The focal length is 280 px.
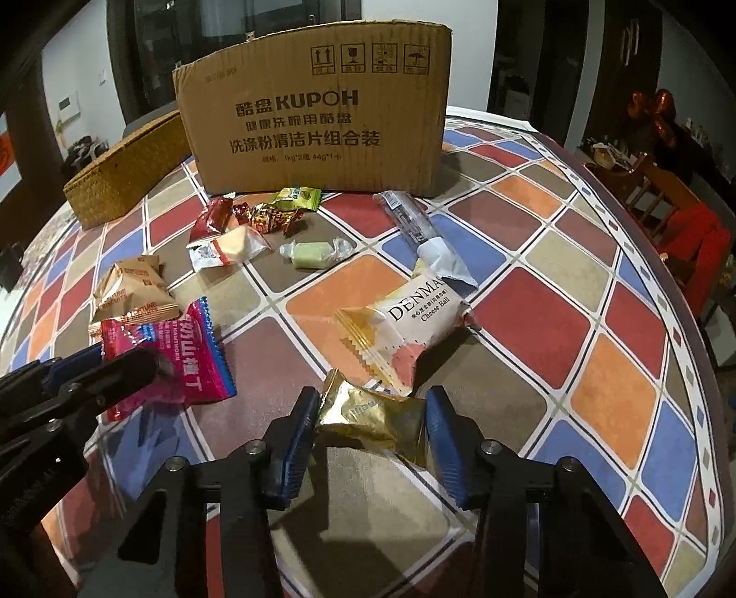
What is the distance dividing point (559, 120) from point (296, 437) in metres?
3.184

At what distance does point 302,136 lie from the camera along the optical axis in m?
0.189

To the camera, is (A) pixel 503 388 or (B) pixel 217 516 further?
(A) pixel 503 388

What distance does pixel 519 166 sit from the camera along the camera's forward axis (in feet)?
0.959

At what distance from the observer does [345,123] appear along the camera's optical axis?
0.178 m

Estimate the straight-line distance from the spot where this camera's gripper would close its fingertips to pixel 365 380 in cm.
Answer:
0.9

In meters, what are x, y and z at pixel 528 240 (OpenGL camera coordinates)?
(0.127, 0.062, -0.199)

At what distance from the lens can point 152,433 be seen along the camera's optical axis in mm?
111

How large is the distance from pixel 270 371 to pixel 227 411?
0.101ft

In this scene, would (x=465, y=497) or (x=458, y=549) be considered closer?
(x=465, y=497)

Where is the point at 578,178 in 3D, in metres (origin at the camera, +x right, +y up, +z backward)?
(0.298, 0.199, -0.292)

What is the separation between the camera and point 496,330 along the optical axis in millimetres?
149

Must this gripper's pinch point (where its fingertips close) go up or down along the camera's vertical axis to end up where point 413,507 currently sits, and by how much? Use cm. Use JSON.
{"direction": "down", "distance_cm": 4.3}

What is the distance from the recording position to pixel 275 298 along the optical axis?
0.165 metres

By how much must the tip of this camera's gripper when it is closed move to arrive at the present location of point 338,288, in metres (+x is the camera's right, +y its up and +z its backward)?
(-0.021, 0.054, -0.039)

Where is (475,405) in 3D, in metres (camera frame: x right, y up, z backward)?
(0.049, -0.042, -0.124)

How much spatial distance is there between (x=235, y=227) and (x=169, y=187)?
8.60 inches

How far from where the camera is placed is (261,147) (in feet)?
0.654

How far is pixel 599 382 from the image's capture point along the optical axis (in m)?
0.125

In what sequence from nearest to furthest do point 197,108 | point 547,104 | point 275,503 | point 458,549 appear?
point 275,503, point 458,549, point 197,108, point 547,104

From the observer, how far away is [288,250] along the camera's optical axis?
0.585 ft

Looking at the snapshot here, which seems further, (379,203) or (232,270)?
(379,203)

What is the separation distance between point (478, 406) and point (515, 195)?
0.225 metres

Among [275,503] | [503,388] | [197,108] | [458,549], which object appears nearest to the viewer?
[275,503]

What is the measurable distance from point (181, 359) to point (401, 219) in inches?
6.44

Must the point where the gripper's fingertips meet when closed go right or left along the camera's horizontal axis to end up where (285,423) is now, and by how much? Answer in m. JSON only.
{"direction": "left", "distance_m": 0.031}

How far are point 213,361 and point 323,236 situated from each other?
116mm
